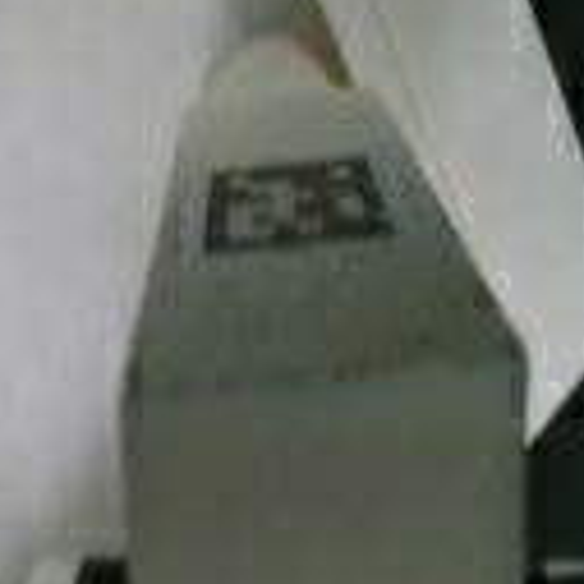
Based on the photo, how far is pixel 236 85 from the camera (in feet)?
0.45

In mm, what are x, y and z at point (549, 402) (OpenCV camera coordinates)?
(47, 11, 135)

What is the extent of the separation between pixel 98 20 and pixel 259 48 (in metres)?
0.03

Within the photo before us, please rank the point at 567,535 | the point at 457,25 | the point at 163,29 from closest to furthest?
the point at 457,25, the point at 163,29, the point at 567,535

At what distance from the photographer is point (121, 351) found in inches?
6.03

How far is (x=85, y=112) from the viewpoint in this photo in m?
0.14

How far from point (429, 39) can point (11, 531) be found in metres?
0.11

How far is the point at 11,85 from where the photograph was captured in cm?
14.1

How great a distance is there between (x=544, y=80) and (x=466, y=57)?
0.01 meters

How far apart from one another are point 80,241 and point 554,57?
100 mm

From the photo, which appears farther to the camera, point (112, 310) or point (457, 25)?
point (112, 310)

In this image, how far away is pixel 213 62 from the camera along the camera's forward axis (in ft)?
0.47

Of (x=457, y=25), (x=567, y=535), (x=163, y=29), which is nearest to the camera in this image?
(x=457, y=25)

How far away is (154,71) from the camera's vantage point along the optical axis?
14.3 centimetres

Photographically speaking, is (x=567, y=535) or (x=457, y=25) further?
(x=567, y=535)

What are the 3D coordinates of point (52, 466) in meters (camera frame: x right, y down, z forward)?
(-0.052, 0.021, 0.156)

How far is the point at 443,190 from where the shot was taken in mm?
127

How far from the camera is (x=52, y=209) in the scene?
0.15 m

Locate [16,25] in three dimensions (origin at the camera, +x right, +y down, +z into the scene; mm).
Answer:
(-54, -29, 139)

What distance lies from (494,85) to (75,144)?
81 millimetres

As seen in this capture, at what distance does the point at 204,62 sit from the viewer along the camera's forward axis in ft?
0.47
